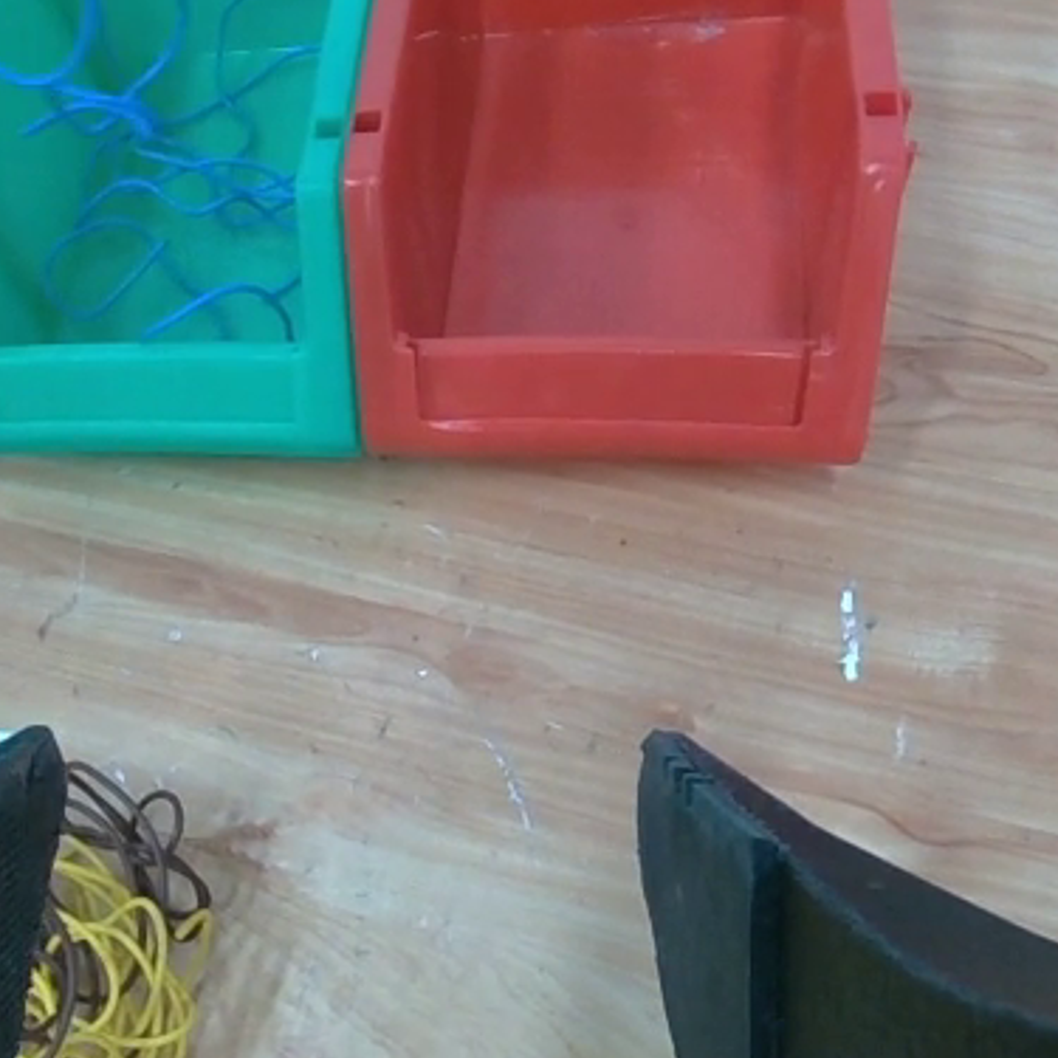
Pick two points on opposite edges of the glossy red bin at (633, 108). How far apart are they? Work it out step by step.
Physical span ≈ 12.0 cm
Edge pixels: (345, 200), (901, 200)
Span in the image = 901 - 345 = 556 px
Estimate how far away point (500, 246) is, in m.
0.355
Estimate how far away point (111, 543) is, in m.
0.343
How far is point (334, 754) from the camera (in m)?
0.305
